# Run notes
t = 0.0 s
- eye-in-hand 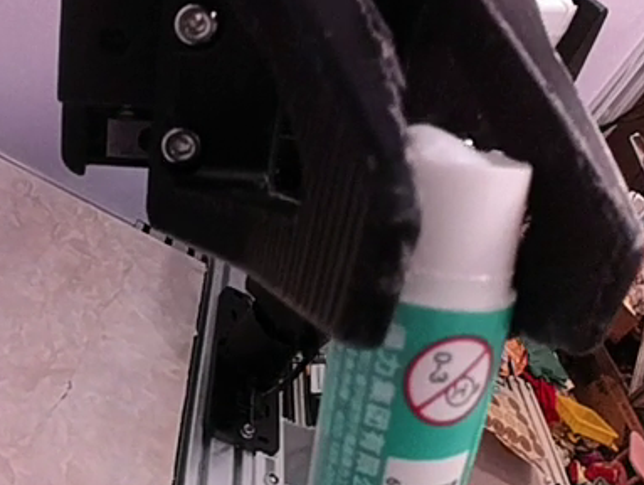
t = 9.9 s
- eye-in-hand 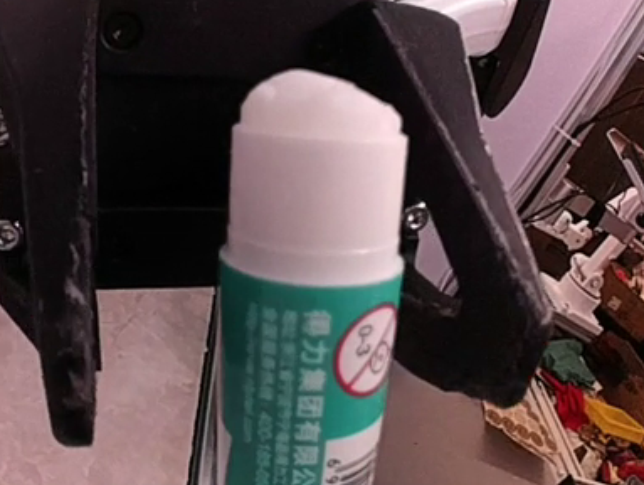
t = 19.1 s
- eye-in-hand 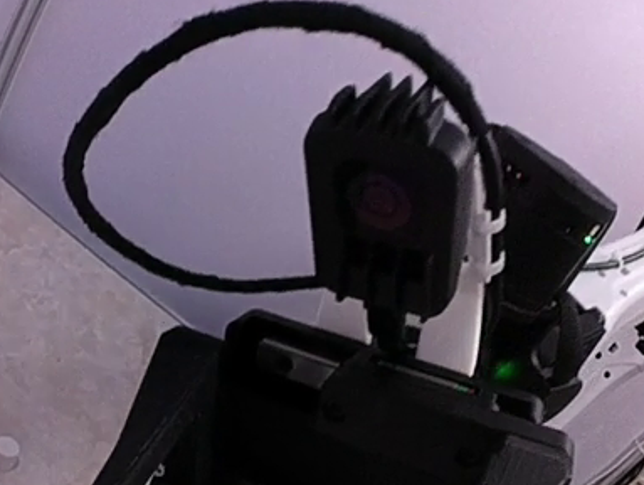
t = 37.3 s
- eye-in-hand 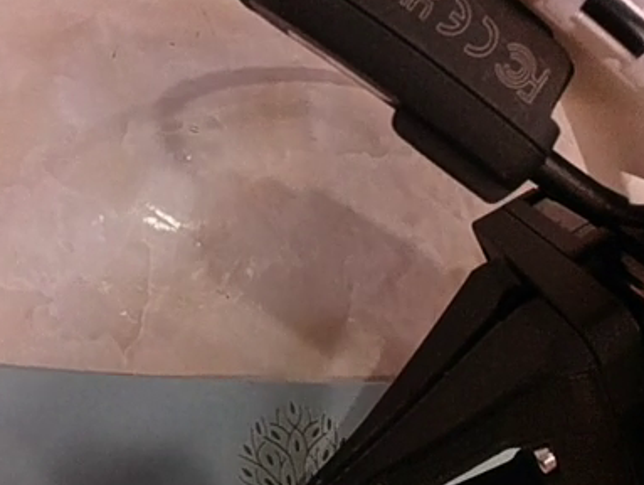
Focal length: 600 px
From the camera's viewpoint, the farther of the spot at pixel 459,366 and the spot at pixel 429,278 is the spot at pixel 429,278.
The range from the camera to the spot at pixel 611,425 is 0.090 m.
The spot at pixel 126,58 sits 0.166 m from the camera.
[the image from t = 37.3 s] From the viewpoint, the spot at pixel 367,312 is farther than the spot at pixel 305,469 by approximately 0.031 m.
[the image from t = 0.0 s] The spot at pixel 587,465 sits 2.317 m from the camera.
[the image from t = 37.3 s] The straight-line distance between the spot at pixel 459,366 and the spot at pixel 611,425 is 0.030 m.
